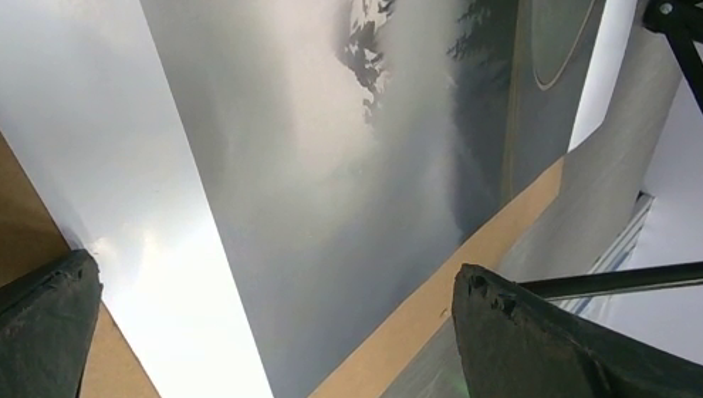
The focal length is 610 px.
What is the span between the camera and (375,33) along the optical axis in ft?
0.61

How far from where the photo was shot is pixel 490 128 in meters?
0.28

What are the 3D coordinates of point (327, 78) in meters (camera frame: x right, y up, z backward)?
(-0.008, 0.035, -0.179)

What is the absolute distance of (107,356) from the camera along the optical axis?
16.0cm

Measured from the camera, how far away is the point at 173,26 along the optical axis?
5.11 inches

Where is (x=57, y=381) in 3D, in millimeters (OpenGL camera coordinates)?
(-60, -37, -118)

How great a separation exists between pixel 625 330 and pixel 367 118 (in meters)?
0.77

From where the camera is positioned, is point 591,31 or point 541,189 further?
point 541,189

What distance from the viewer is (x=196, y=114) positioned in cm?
14.6

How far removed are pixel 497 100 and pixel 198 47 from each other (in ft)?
0.54

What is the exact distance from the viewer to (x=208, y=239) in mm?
171

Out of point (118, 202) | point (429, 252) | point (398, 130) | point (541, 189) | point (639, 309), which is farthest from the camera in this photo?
point (639, 309)

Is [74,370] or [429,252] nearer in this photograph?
[74,370]

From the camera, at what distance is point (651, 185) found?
2.263ft

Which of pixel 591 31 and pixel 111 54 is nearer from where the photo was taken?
pixel 111 54

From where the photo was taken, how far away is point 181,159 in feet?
0.49

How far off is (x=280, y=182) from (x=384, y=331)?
0.456ft

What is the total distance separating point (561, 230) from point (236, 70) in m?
0.38

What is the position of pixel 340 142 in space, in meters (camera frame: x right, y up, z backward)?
(-0.004, 0.018, -0.198)

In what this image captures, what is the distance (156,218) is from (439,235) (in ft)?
0.55

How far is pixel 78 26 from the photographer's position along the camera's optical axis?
11.3 cm

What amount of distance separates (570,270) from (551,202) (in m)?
0.17

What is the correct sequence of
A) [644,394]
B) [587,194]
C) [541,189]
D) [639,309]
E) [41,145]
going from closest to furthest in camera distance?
[644,394], [41,145], [541,189], [587,194], [639,309]
